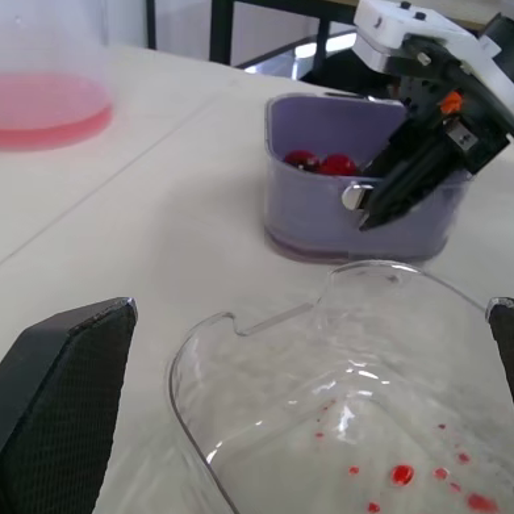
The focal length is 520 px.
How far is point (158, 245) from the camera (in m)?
0.37
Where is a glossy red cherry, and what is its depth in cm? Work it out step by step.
Location: (338, 163)
Edge pixels: (321, 164), (355, 164)
Size in the image = 355 − 321 = 34 px
True size ≈ 2.8 cm
Distance from the camera = focal length × true size / size in the image = 520 × 2.8 / 34 = 42.8 cm
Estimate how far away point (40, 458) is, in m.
0.06
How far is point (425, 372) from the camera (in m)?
0.30
